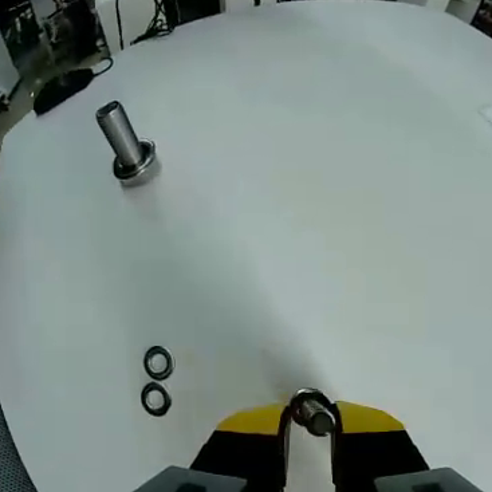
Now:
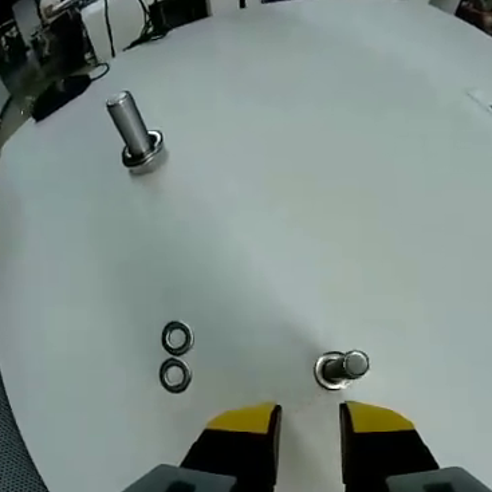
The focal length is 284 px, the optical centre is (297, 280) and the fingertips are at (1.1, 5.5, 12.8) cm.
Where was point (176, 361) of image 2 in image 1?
[157, 386]
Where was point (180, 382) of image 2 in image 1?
[161, 406]
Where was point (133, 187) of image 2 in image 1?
[124, 198]
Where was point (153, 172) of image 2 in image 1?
[145, 184]
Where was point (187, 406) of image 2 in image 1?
[169, 425]
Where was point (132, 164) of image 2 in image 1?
[123, 176]
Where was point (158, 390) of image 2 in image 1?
[141, 411]
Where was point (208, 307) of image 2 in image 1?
[199, 319]
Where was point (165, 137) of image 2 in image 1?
[157, 148]
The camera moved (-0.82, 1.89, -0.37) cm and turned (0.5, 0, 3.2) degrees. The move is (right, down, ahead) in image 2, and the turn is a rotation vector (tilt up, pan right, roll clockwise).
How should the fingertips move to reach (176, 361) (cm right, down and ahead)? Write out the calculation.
In image 1: (157, 386)
Lens distortion: too large to triangulate
Depth: about 14.1 cm
Right of the camera: about -6.6 cm
Down from the camera: about 4.4 cm
From the fingertips = (right, down, depth) - fingertips = (-6.6, 4.4, 14.1) - (1.1, 5.5, 12.8) = (-7.7, -1.1, 1.3) cm
Between the fingers? no
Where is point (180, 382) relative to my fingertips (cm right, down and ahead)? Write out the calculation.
In image 1: (161, 406)
Lens distortion: too large to triangulate
Depth: about 13.8 cm
Right of the camera: about -6.4 cm
Down from the camera: about 5.6 cm
From the fingertips = (right, down, depth) - fingertips = (-6.4, 5.6, 13.8) - (1.1, 5.5, 12.8) = (-7.5, 0.1, 1.0) cm
Between the fingers? no
